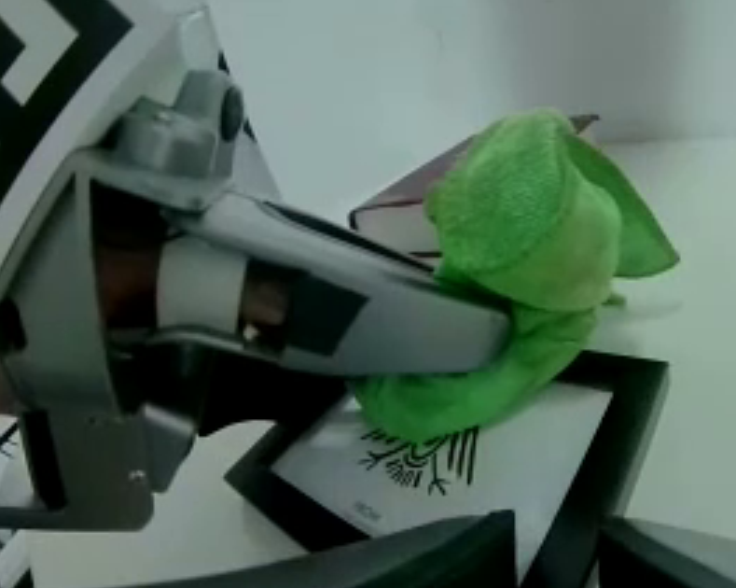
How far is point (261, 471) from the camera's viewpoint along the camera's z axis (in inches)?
7.20

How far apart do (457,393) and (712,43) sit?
426 mm

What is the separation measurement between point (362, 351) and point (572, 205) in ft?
0.220

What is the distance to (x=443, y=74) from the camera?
1.760 feet

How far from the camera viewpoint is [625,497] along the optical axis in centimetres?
10.0

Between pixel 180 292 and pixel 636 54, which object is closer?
pixel 180 292

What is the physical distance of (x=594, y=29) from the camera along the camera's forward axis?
1.208ft

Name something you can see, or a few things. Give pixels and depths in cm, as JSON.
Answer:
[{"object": "cloth", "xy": [516, 242], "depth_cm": 9.9}]

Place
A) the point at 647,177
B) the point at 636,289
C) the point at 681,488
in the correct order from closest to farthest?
the point at 681,488 → the point at 636,289 → the point at 647,177

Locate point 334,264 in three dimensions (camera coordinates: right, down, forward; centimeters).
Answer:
(-0.8, -0.7, 10.9)

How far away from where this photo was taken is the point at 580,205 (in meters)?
0.097

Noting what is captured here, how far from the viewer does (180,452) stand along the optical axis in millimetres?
130

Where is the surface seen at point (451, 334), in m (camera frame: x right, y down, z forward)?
(0.024, 0.012, 0.125)

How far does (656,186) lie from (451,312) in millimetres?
267

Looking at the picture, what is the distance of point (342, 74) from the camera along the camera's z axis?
0.666 m

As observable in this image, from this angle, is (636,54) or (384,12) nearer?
(636,54)

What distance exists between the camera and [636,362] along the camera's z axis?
13.3 cm
